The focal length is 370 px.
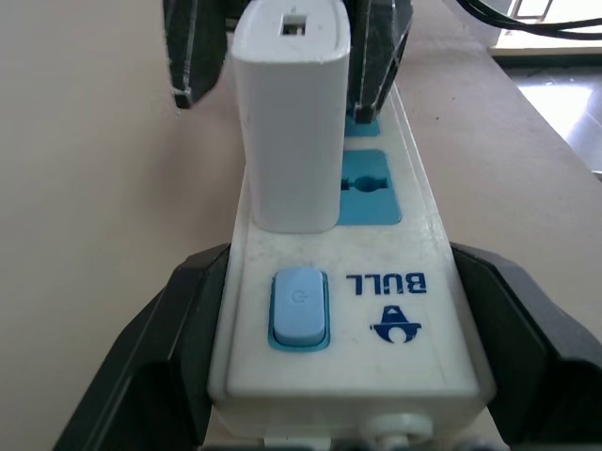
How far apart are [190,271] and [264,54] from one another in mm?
47

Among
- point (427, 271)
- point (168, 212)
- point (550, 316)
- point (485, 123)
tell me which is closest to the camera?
point (550, 316)

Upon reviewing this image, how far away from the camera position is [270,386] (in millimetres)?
70

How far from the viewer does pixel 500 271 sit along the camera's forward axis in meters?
0.08

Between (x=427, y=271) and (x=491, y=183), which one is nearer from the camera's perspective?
(x=427, y=271)

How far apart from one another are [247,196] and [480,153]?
0.12 meters

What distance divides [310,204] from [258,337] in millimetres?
35

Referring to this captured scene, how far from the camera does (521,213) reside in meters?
0.14

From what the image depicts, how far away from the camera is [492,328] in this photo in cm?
7.4

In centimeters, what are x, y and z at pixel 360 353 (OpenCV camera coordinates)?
(1.2, 2.6, 7.6)

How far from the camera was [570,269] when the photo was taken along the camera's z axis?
125 mm

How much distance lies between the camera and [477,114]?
0.19m

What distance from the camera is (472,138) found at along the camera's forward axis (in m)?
0.17

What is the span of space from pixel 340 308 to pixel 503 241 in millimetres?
82

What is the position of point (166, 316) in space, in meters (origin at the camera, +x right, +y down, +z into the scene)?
(-0.024, 0.016, 0.067)

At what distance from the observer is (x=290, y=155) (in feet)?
0.28

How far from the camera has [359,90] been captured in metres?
0.10

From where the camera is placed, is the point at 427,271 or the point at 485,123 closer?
the point at 427,271

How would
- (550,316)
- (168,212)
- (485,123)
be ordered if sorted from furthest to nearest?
(485,123) → (168,212) → (550,316)

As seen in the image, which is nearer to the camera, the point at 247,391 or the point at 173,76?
the point at 247,391

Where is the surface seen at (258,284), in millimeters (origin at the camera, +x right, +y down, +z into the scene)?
(-10, 13, 87)

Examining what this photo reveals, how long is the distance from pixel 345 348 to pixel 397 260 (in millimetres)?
26

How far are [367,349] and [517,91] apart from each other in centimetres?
19.8
